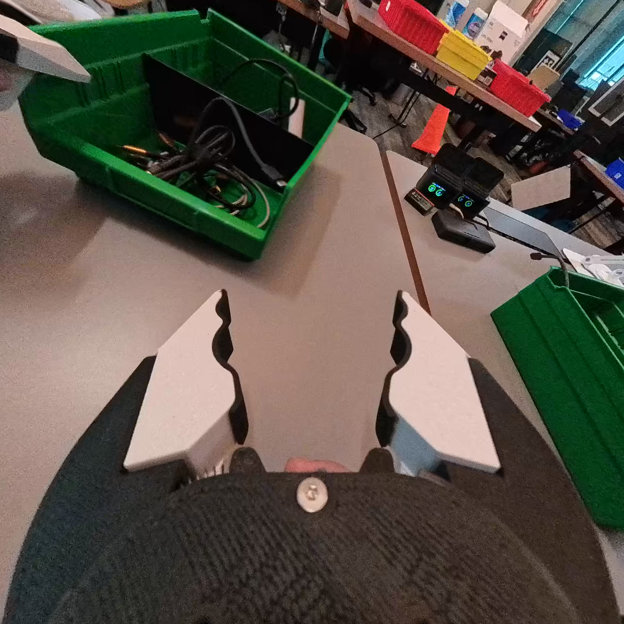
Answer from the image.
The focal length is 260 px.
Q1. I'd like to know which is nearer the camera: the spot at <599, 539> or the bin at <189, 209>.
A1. the bin at <189, 209>

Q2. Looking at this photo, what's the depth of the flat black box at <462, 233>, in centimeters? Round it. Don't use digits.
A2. forty-eight centimetres

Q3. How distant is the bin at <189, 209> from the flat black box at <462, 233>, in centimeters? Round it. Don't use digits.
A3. forty-six centimetres

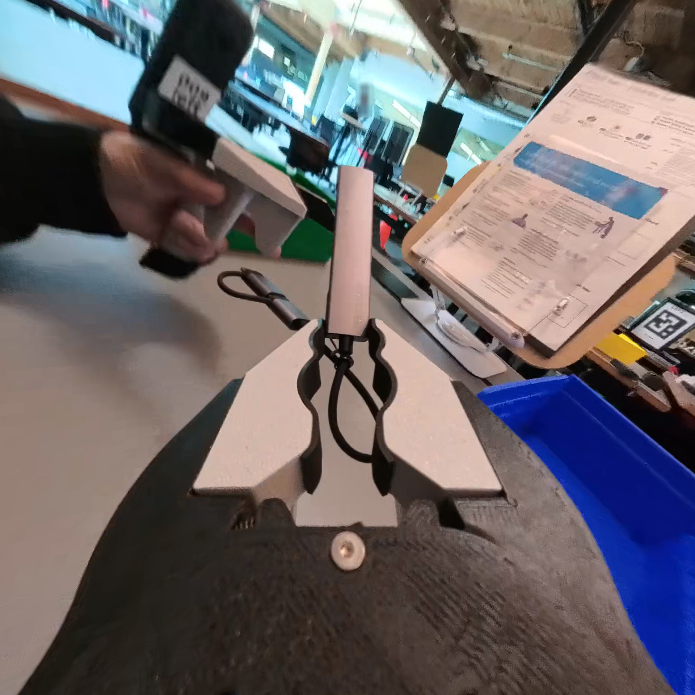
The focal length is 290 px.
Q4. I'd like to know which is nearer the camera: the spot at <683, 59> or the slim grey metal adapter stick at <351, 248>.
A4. the slim grey metal adapter stick at <351, 248>

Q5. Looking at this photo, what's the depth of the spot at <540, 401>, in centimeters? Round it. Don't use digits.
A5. forty centimetres

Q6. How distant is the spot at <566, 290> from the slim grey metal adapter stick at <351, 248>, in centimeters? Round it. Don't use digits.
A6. forty-two centimetres

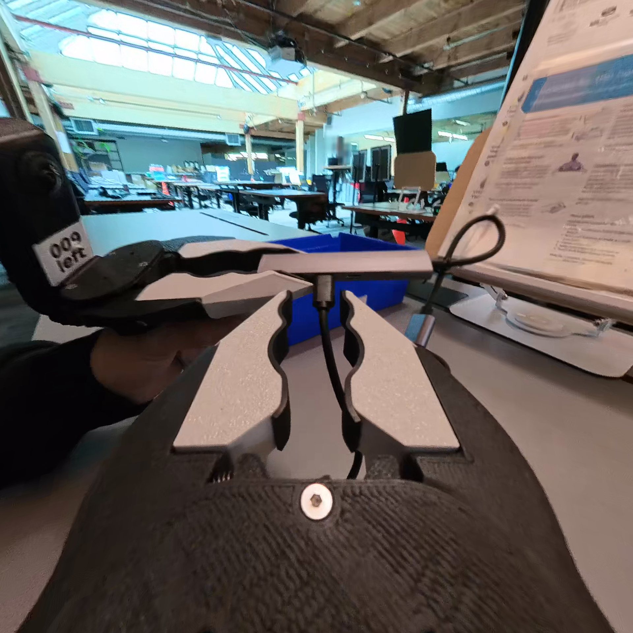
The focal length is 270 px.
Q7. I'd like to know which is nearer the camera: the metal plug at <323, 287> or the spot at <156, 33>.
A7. the metal plug at <323, 287>

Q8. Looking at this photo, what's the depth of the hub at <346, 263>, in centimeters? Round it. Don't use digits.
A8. sixteen centimetres

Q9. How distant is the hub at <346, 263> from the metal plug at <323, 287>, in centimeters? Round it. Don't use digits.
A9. two centimetres

